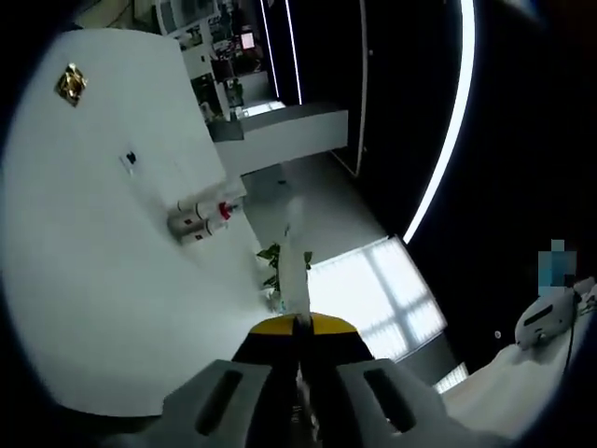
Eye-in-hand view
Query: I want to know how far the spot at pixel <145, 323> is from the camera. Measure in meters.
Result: 0.186
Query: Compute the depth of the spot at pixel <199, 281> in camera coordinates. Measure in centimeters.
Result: 41.4
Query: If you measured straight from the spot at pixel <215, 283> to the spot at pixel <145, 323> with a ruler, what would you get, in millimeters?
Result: 331
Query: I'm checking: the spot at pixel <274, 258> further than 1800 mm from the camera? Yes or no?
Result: No.
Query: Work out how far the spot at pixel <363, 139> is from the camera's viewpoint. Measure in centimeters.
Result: 294.4
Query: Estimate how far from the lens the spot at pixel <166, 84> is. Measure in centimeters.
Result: 40.1
